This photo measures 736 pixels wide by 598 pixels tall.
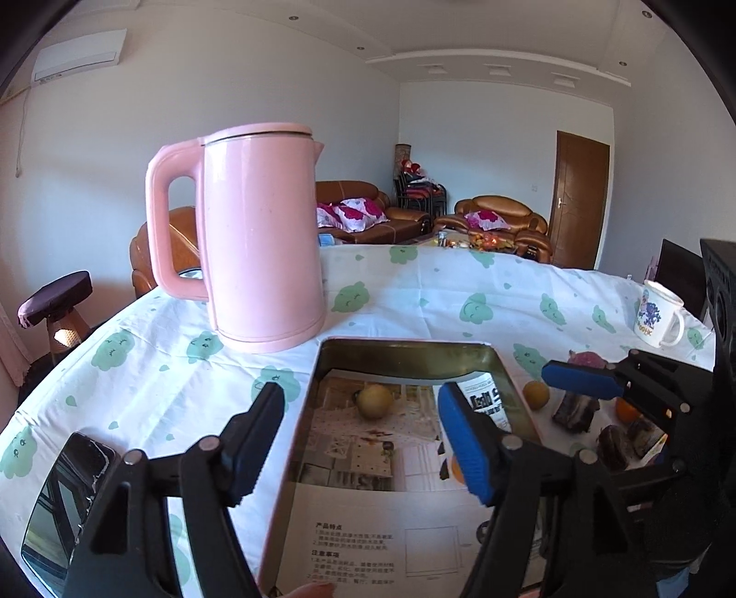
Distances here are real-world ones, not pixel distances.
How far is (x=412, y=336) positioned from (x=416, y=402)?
102mm

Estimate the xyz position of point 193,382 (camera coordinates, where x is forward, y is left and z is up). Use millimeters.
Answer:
(232, 160, -65)

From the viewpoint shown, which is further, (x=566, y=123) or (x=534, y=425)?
(x=566, y=123)

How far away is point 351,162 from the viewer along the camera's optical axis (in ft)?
11.077

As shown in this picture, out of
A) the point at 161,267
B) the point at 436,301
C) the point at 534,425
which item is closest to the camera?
the point at 534,425

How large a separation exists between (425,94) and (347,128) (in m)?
1.759

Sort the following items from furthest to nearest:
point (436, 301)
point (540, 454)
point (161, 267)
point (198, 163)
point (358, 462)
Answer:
1. point (436, 301)
2. point (161, 267)
3. point (198, 163)
4. point (358, 462)
5. point (540, 454)

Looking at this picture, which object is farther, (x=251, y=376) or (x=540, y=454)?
(x=251, y=376)

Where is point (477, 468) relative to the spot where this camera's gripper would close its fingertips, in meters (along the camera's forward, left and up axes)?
(-0.061, -0.035, -0.011)

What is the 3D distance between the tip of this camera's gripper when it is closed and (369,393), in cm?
7.8

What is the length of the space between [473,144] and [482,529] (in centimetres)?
464.1

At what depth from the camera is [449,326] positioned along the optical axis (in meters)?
0.341

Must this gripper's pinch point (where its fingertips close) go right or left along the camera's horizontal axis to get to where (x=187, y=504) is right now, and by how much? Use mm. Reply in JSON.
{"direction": "left", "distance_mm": 41}

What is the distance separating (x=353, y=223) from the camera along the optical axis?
2593 millimetres

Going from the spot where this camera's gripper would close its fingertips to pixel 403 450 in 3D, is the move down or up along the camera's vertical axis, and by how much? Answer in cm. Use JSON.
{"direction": "down", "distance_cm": 6.2}

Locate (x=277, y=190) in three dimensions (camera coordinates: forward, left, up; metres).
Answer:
(0.235, 0.076, 0.115)

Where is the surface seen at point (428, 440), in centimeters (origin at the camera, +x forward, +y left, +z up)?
(19.0, -5.1, -9.4)

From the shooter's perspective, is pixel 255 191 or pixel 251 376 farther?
pixel 251 376

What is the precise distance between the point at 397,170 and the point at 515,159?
1923mm

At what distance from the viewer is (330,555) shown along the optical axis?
4.41 inches

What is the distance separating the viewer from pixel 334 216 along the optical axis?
2.465 metres

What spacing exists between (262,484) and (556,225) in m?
4.584

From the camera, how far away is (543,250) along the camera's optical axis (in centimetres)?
275.3

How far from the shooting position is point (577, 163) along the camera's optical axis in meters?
2.724

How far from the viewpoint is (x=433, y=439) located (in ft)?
0.627

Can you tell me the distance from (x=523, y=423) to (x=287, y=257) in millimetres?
251

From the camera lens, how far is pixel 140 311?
0.292m
